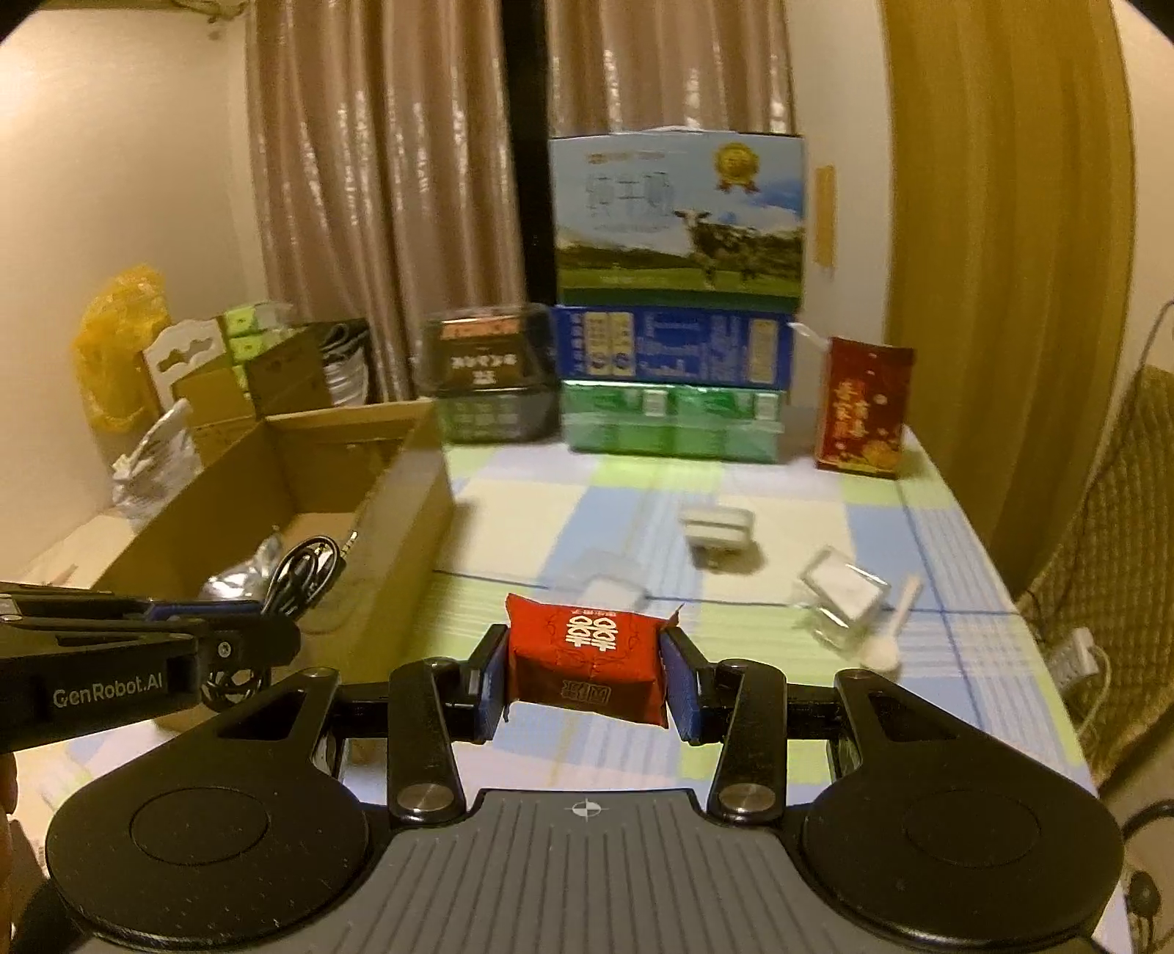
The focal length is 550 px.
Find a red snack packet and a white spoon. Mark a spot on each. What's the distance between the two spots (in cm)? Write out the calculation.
Red snack packet: at (588, 654), depth ≈ 12.9 cm
White spoon: at (891, 632), depth ≈ 38.6 cm
Difference in the image plane ≈ 25.6 cm
Depth difference = 38.6 - 12.9 = 25.7 cm
Total distance = √(difference in the image plane² + depth difference²) = √(25.6² + 25.7²) = 36.3 cm
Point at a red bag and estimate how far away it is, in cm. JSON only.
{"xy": [863, 403], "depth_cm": 54.5}
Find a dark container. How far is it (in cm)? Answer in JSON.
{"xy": [488, 381], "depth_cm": 66.4}
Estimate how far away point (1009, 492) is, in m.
0.763
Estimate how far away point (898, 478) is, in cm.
58.6
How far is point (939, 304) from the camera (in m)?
0.649
